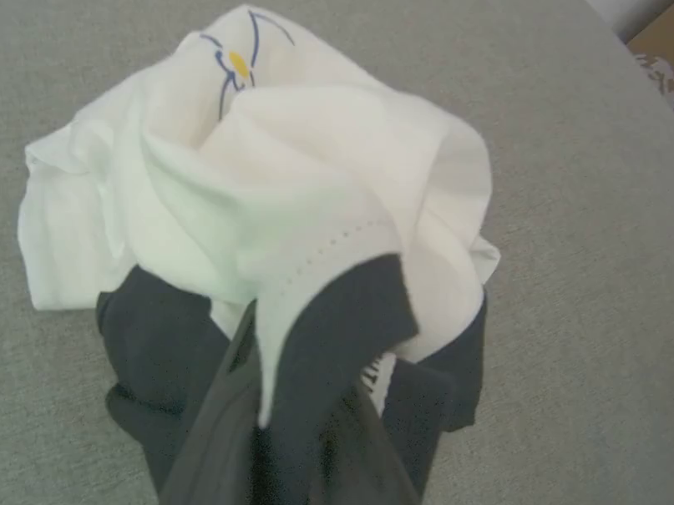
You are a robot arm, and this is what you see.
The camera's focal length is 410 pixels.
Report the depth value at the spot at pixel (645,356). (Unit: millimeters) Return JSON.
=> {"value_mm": 282}
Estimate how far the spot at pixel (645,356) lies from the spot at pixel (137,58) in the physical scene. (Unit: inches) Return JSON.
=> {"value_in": 15}
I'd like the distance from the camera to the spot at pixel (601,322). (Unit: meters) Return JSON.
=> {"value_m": 0.27}
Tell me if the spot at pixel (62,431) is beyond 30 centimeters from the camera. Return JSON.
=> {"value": false}
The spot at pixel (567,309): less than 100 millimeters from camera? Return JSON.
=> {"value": false}
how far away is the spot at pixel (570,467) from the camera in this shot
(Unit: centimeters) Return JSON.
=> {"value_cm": 23}
